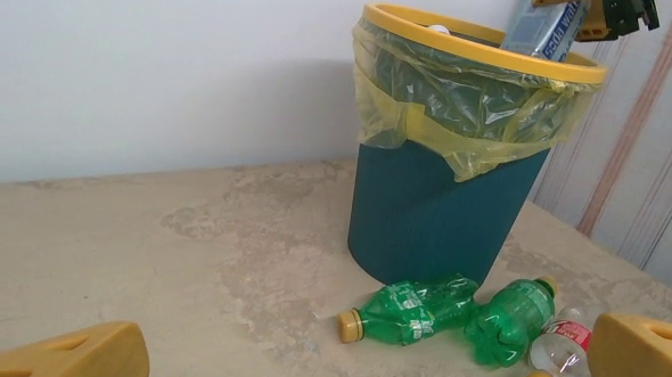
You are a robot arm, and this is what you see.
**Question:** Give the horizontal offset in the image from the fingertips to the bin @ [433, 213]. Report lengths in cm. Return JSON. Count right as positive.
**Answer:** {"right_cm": 7.6}

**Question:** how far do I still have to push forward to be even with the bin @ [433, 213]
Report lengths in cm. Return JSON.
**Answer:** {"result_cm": 34.7}

